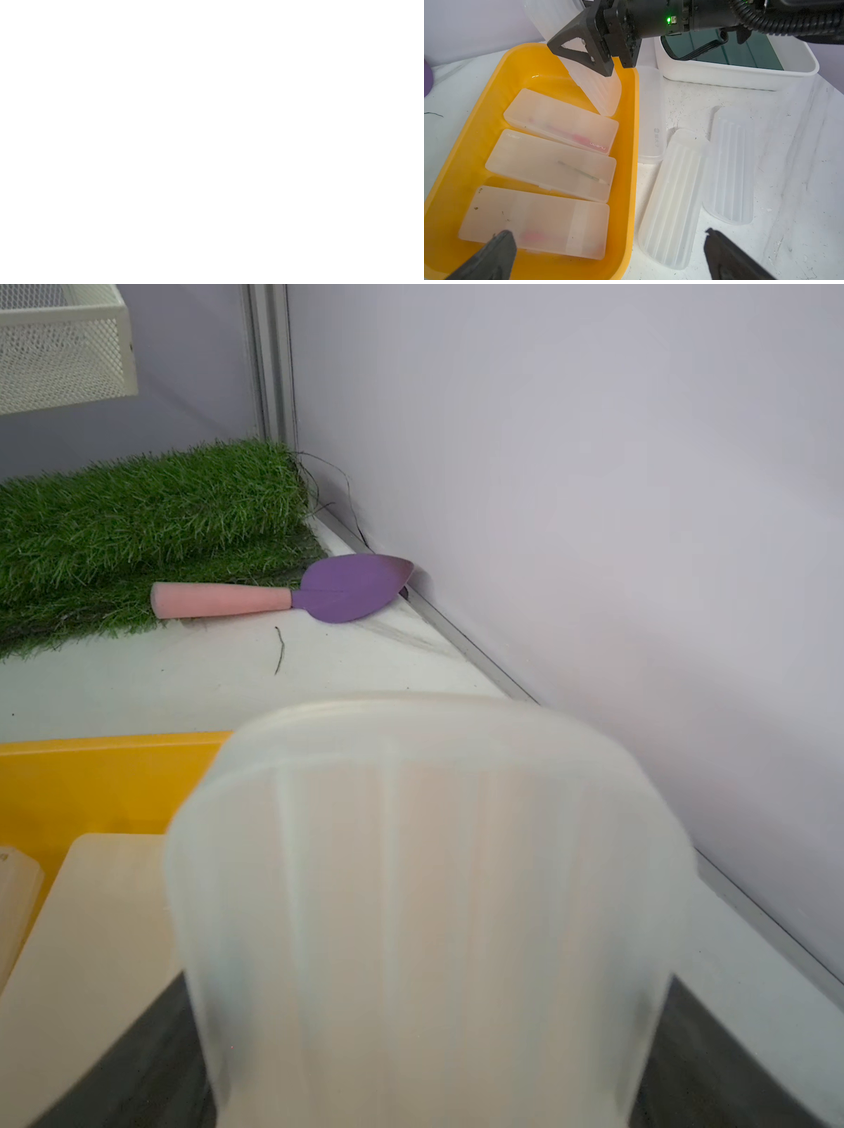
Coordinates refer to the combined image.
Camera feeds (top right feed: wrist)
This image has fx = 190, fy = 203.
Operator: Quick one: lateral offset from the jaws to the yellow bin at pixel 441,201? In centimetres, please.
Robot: left 20.9 centimetres
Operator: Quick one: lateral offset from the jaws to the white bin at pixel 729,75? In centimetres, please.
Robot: right 24.7 centimetres
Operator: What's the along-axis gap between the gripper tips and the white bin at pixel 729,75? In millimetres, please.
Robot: 354 millimetres
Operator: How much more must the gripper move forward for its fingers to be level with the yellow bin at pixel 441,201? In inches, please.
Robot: 4.4 inches
